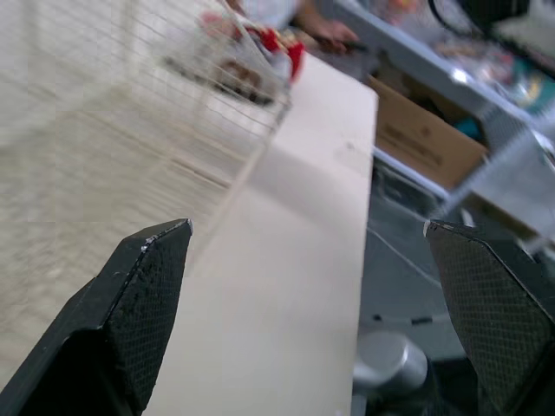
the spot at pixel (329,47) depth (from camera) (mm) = 979
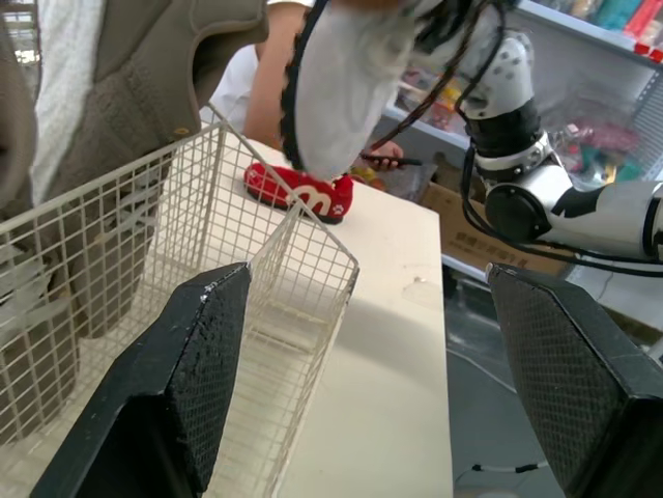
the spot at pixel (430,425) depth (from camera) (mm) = 381
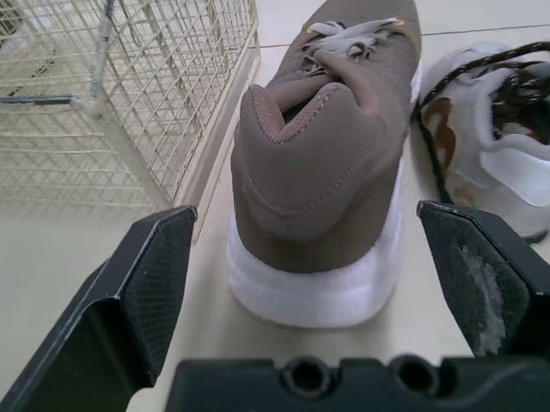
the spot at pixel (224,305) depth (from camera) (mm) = 159
